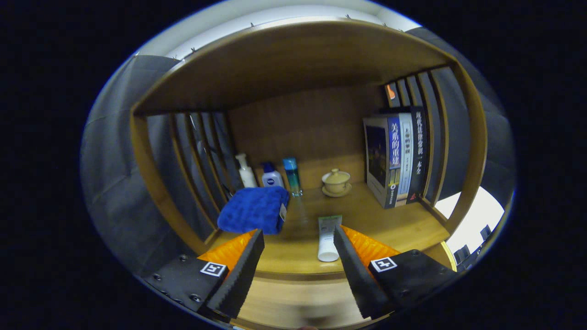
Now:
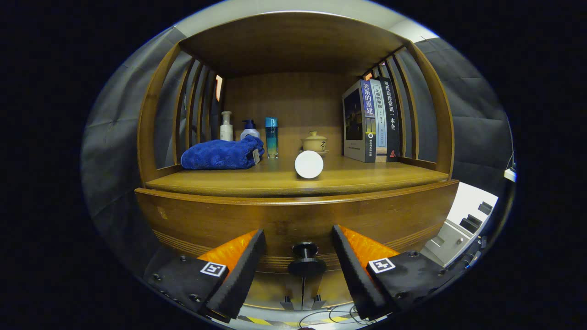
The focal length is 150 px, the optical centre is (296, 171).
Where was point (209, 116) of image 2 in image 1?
[223, 164]
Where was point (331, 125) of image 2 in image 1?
[352, 153]
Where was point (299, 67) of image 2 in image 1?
[305, 85]
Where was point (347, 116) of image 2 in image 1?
[370, 149]
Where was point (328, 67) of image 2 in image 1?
[340, 80]
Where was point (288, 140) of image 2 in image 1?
[310, 173]
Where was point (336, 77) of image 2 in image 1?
[352, 89]
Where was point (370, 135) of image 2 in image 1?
[393, 187]
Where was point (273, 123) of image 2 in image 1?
[293, 166]
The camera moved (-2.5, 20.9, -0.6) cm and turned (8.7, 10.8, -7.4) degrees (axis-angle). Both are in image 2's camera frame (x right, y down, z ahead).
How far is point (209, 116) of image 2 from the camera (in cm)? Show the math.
Same point in image 1: (223, 164)
Lens distortion: too large to triangulate
Depth by eye ≈ 39.3 cm
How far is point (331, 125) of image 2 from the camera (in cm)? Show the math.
Same point in image 1: (352, 153)
Lens distortion: too large to triangulate
Depth by eye ≈ 50.9 cm
